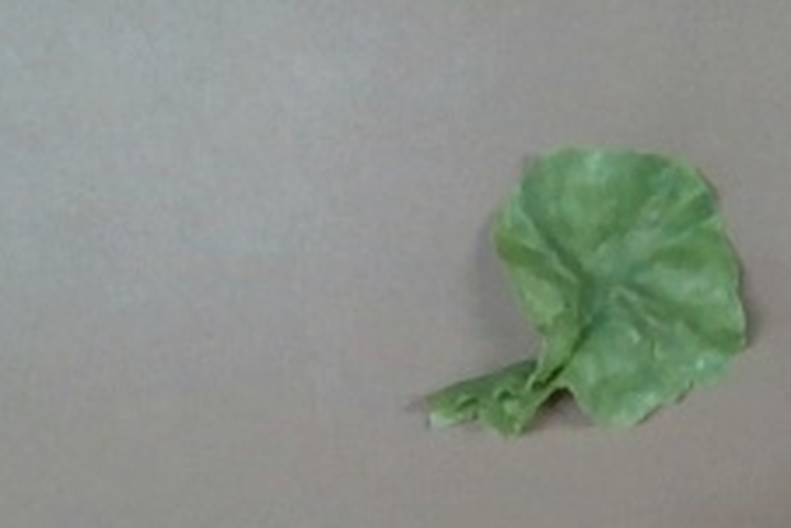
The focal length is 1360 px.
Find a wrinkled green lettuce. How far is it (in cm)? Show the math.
Location: (614, 239)
Endpoints: (588, 152), (588, 410)
Span in pixels = 410 - 152 = 258 px
True span ~ 10.4 cm
Depth = focal length * true span / span in pixels = 1360 * 10.4 / 258 = 54.8 cm
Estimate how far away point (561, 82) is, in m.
0.54
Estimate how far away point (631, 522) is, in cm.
57.5
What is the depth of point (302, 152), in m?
0.55
